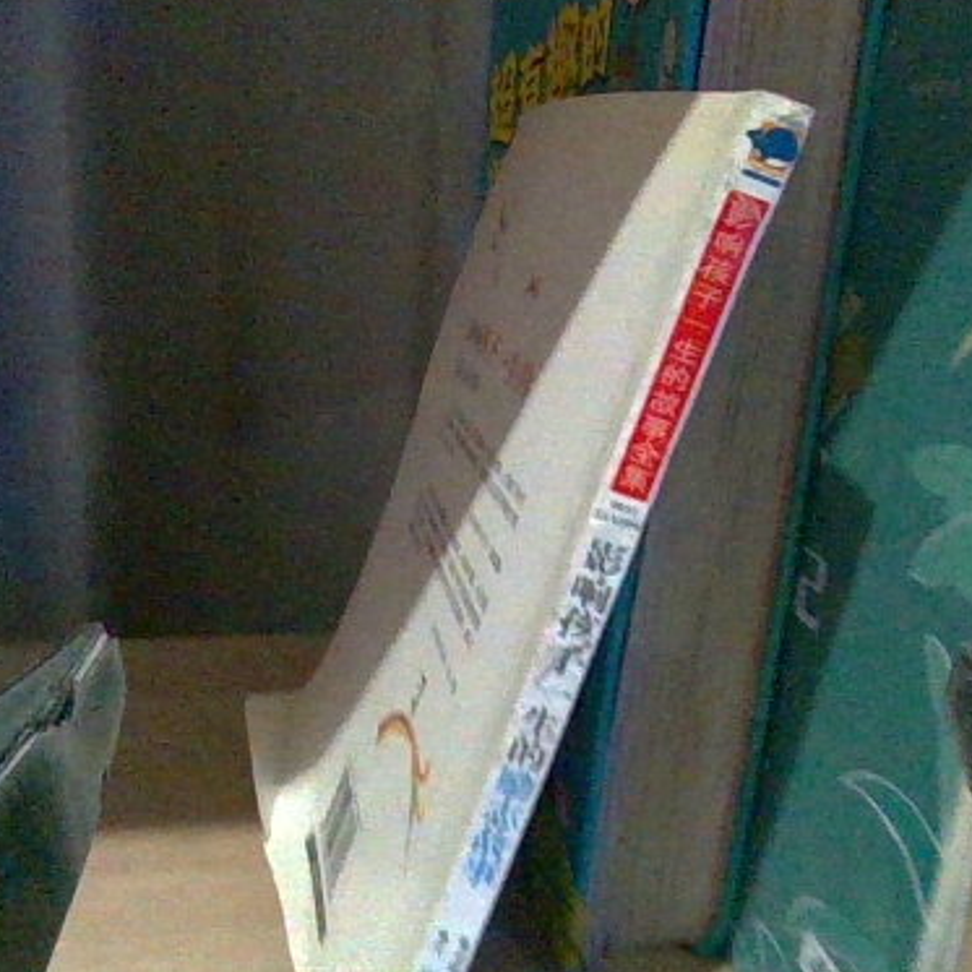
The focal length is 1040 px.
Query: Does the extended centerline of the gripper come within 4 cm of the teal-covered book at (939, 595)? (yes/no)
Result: no
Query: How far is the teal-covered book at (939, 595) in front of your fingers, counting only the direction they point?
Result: 0.067 m
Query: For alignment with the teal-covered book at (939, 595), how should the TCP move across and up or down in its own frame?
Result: right 0.078 m / down 0.042 m
